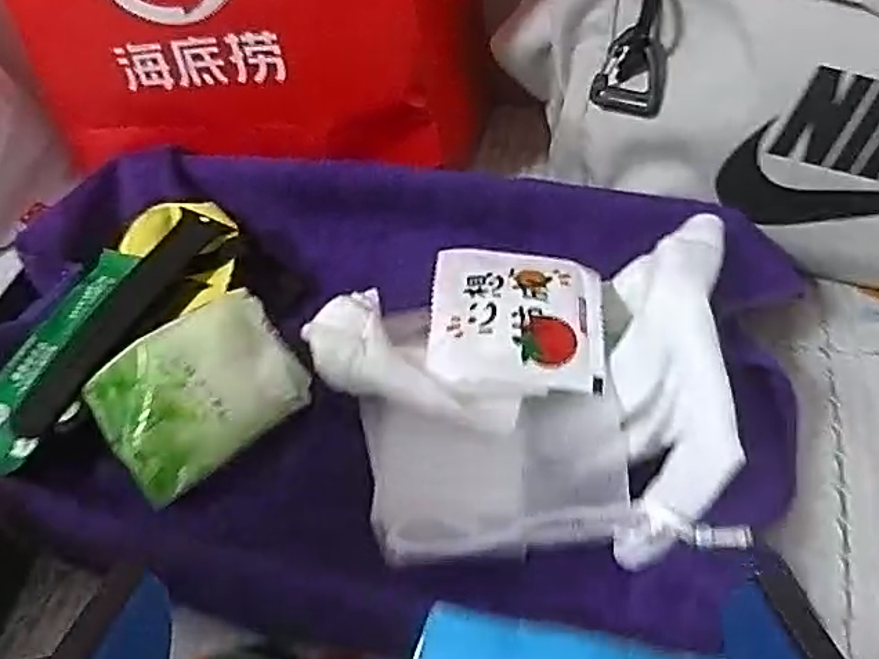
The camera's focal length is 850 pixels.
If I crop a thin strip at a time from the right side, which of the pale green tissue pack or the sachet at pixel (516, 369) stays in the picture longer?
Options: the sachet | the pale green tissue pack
the pale green tissue pack
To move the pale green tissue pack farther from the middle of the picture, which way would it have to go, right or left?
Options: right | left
left
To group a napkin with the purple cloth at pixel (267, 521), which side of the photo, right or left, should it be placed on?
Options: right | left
left
